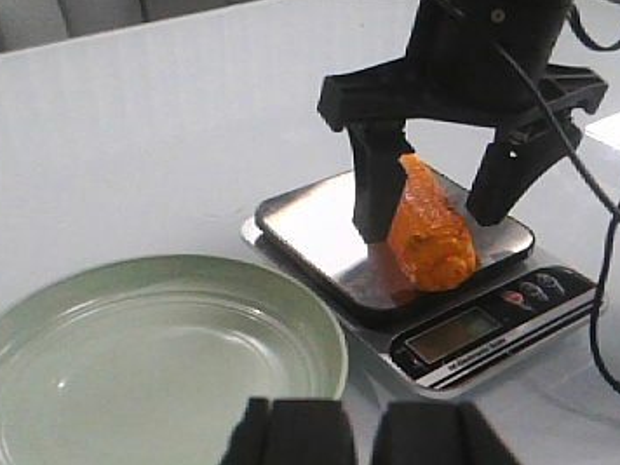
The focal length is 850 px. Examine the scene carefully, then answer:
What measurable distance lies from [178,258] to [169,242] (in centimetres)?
7.2

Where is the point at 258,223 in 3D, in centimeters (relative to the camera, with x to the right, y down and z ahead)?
(-3.2, -0.5, 53.8)

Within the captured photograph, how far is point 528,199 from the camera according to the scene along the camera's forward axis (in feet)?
2.08

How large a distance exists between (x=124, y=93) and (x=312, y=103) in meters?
0.17

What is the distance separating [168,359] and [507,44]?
0.25 metres

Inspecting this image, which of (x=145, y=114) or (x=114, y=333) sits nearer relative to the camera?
(x=114, y=333)

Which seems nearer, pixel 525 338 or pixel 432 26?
pixel 432 26

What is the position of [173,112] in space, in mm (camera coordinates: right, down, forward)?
(-121, -106, 773)

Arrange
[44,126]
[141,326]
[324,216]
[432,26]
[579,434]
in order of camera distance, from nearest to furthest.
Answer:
[432,26] → [579,434] → [141,326] → [324,216] → [44,126]

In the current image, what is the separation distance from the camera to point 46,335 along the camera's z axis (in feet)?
1.59

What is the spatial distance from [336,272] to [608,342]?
166 millimetres

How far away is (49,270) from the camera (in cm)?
56.6

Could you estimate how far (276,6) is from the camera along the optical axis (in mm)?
1011

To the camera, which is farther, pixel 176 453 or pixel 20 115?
pixel 20 115

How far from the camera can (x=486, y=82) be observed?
1.293ft

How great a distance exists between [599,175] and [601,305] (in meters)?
0.18

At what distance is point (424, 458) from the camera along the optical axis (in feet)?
0.32

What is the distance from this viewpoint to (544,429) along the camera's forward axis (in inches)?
17.11

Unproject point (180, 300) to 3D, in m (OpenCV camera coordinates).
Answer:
(-0.077, 0.041, 0.516)

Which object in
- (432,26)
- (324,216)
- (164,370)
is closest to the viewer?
(432,26)

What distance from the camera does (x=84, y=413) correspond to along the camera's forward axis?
44.0cm

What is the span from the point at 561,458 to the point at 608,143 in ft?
1.22

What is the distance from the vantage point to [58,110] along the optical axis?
776 mm
